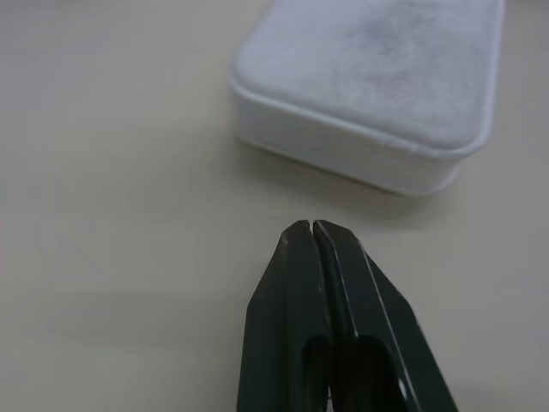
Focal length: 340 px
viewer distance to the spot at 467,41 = 0.113 m
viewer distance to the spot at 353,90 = 0.102 m
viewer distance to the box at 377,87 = 0.102 m
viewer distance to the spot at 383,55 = 0.109 m
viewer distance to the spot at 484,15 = 0.121 m
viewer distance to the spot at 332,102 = 0.100 m
